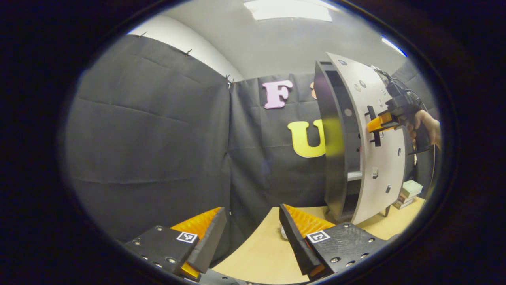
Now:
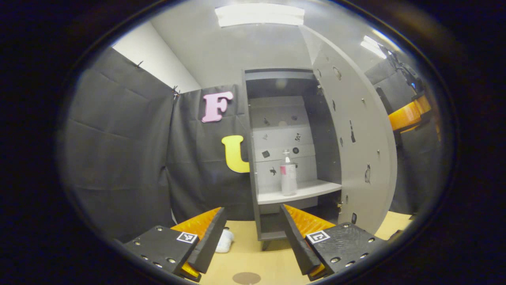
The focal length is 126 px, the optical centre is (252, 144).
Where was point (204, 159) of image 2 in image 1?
[271, 145]
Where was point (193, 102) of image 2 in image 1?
[251, 90]
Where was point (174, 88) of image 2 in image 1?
[227, 76]
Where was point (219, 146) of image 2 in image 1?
[285, 131]
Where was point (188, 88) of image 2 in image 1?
[237, 77]
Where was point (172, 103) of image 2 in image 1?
[228, 90]
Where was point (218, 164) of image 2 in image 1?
[285, 149]
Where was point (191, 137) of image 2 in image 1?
[255, 123]
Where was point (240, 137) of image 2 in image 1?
[306, 123]
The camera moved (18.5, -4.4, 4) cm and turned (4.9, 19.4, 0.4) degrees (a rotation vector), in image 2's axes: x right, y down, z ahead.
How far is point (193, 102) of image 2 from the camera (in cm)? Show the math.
Match in image 1: (251, 90)
Lens distortion: too large to triangulate
Depth: about 109.3 cm
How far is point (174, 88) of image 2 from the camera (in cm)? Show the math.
Match in image 1: (227, 76)
Lens distortion: too large to triangulate
Depth: about 116.4 cm
